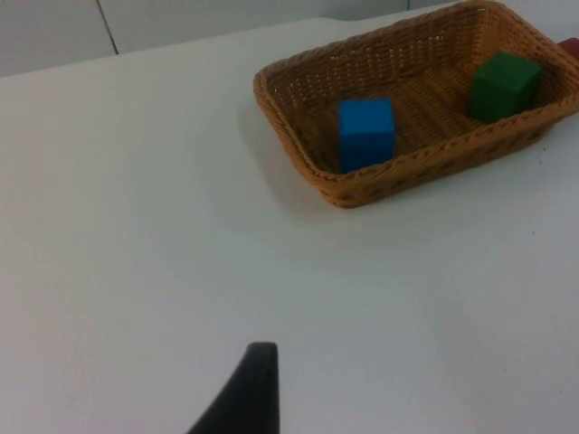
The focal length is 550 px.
Input: Estimate the distance between the camera and the green cube at <505, 85>. Give it in cm. Answer in JSON.
Output: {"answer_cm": 52.3}
Input: Which is farther away in this picture, the blue cube at <366, 132> or the spot at pixel <183, 420>? Answer in JSON.
Output: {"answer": "blue cube at <366, 132>"}
Input: Which is farther out, the spot at pixel <39, 182> or the basket at <361, 185>? Answer in JSON.
Output: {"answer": "spot at pixel <39, 182>"}
Input: Work out how far the spot at pixel <489, 301> is from the camera's viewpoint. Give it in cm. Answer in JSON.
Output: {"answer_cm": 44.9}
Input: What's the as-the-crow-flies distance from the green cube at <505, 85> to the blue cube at <366, 132> (cm)? Answer in JSON.
Output: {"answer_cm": 14.2}
Input: Find how much deeper the spot at pixel <43, 137> is than the spot at pixel <285, 123> in this image. Give it in cm. Answer in JSON.
Output: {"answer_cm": 11.3}
Input: Estimate depth: the spot at pixel <403, 195>. Give it in cm. Answer in JSON.
Output: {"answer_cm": 53.0}
